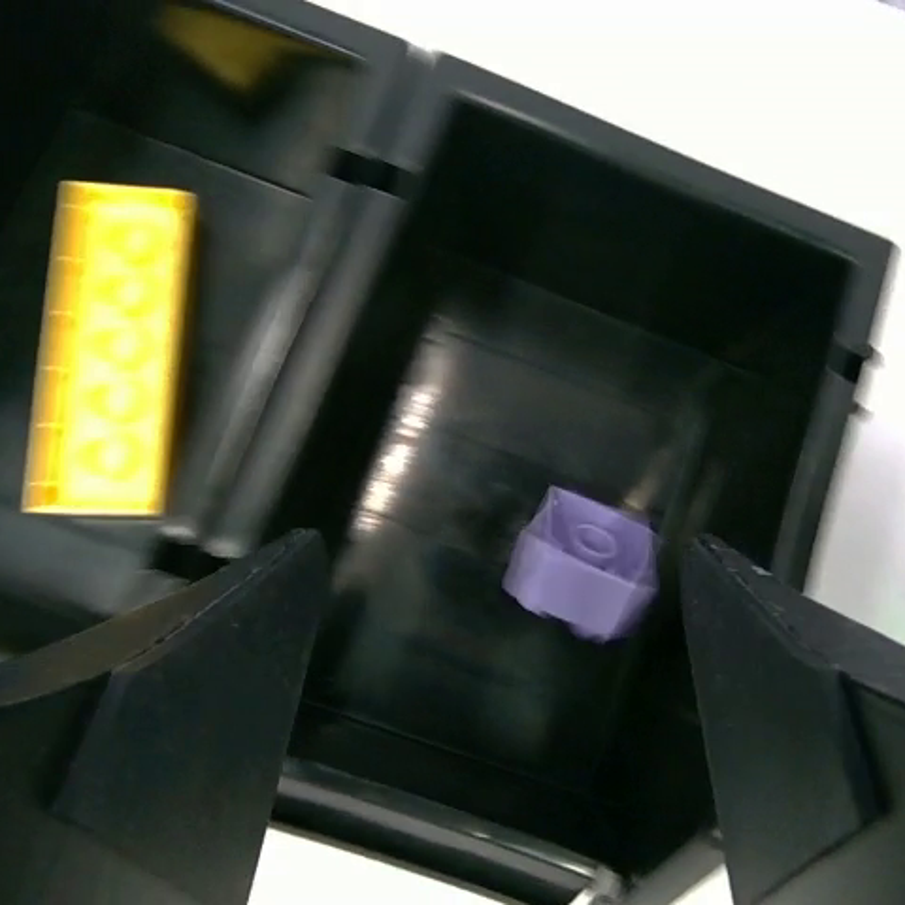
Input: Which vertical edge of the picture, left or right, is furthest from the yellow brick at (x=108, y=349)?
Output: right
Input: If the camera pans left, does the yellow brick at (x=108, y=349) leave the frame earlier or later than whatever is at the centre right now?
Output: later
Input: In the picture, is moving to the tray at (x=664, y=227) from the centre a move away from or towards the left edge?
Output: away from
